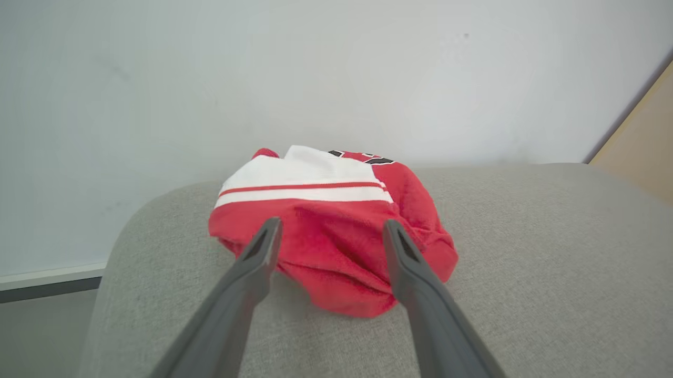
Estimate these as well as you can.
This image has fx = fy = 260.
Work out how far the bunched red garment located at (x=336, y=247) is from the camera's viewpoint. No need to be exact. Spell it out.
fourteen centimetres
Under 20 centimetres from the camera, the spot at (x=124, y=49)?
no
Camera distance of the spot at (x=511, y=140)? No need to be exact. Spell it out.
sixty-four centimetres
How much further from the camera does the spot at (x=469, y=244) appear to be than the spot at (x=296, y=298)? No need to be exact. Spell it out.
seven centimetres
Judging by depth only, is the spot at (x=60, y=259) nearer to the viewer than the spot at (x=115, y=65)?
no
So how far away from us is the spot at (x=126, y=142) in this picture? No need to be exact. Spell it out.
thirty-six centimetres
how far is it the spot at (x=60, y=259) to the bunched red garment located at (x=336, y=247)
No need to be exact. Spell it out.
fifty-nine centimetres
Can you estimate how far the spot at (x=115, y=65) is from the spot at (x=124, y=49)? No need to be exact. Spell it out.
two centimetres
